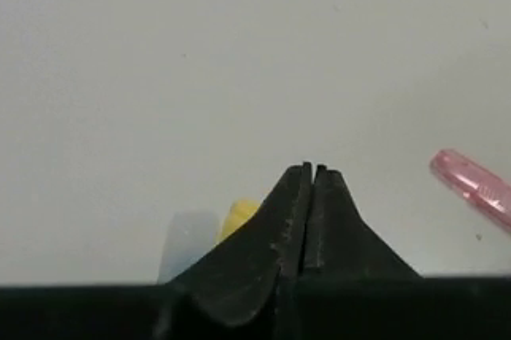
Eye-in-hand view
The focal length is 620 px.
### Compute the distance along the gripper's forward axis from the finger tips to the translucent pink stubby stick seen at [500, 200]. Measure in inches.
6 inches

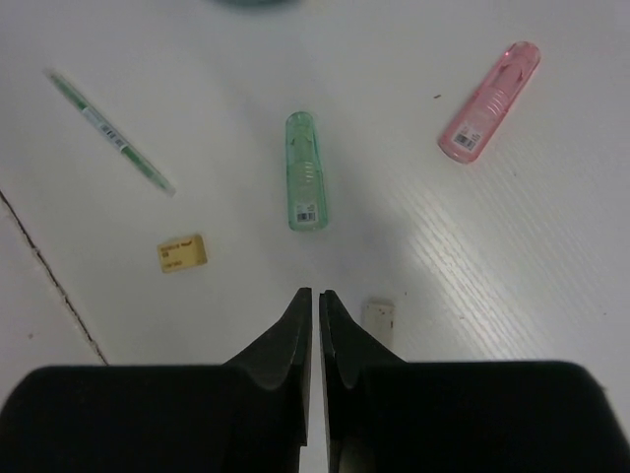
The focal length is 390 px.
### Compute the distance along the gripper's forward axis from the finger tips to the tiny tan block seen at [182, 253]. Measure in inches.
4 inches

